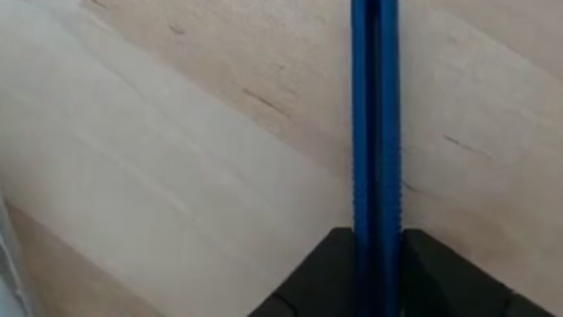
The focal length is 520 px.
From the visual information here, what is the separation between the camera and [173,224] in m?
0.117

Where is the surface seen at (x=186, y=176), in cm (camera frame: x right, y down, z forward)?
(-2.1, 0.4, 11.8)

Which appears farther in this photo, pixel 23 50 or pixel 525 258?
pixel 23 50

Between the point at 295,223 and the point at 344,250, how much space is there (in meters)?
0.023

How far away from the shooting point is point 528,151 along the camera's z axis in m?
0.109

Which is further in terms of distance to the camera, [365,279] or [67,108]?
[67,108]

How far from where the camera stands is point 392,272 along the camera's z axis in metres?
0.104

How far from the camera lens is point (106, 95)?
0.406ft

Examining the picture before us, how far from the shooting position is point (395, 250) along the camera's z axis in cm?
10.5

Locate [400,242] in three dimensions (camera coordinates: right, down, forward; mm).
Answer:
(25, 18, 106)

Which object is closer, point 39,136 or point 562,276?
point 562,276

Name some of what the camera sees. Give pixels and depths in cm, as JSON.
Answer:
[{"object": "thin blue razor", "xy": [373, 114], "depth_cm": 10.7}]

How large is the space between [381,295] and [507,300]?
3.6cm

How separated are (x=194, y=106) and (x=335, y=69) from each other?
0.033 metres

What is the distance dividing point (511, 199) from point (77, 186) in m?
0.096

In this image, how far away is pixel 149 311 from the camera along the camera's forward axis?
0.114 metres

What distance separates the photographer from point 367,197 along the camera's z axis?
4.12 inches

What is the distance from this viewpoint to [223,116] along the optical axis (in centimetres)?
11.9
